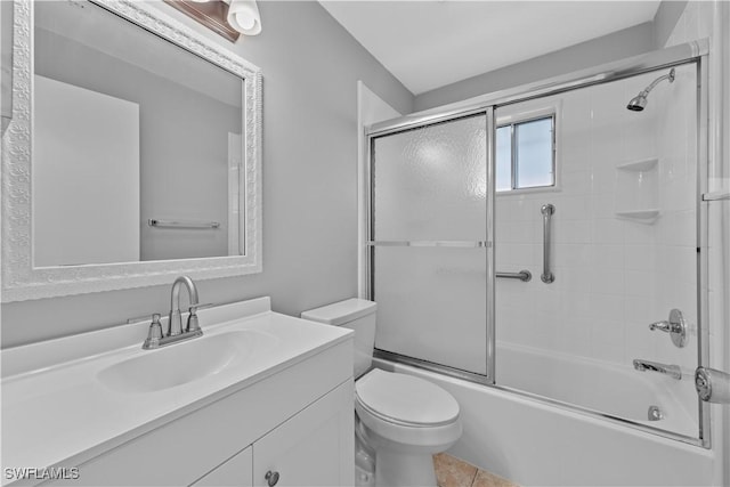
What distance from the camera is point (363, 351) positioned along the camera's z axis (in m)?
1.66

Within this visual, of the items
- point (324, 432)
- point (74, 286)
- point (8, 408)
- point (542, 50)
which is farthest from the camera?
point (542, 50)

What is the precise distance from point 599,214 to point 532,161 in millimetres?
589

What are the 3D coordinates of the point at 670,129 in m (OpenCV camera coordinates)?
(1.58, -0.59, 1.56)

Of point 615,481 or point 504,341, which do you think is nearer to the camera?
point 615,481

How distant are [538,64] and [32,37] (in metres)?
2.66

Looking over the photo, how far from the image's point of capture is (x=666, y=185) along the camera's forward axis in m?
1.60

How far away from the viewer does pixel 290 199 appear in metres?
1.48

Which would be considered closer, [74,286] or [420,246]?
[74,286]

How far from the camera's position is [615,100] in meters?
1.92

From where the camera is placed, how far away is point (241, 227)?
1.26m

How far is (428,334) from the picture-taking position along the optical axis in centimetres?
184

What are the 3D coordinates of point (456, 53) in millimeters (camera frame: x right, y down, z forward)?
(646, -1341, 2113)

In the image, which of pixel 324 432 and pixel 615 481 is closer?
pixel 324 432

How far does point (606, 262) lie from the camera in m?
1.98

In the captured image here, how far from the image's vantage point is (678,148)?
57.2 inches

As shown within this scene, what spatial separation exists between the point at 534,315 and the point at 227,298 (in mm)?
2095

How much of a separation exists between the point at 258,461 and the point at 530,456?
134 cm

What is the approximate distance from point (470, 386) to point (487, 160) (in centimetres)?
121

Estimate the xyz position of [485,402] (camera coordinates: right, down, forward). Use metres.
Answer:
(0.62, 0.82, 1.56)

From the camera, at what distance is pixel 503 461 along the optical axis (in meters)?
1.51

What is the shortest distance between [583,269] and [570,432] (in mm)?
1127

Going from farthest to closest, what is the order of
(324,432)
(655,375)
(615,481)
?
(655,375)
(615,481)
(324,432)
